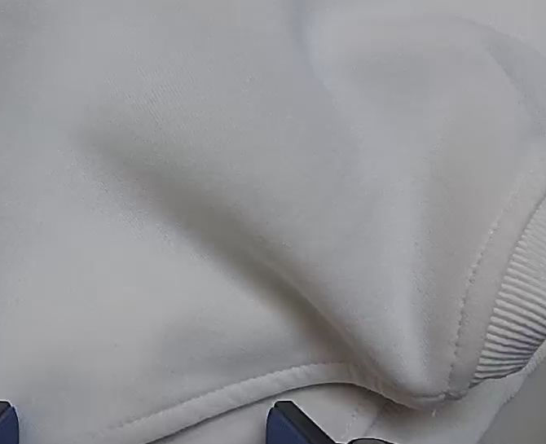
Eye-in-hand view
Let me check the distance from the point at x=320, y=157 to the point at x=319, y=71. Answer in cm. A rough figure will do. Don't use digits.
three centimetres
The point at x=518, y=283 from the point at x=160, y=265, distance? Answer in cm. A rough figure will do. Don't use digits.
ten centimetres
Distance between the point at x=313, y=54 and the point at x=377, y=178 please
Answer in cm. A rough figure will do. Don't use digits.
four centimetres
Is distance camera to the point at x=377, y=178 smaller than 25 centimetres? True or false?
true
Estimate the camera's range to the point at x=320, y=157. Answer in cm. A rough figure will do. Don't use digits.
seventeen centimetres
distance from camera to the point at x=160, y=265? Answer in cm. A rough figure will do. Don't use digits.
sixteen centimetres
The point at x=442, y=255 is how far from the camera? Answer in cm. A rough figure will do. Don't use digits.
seventeen centimetres
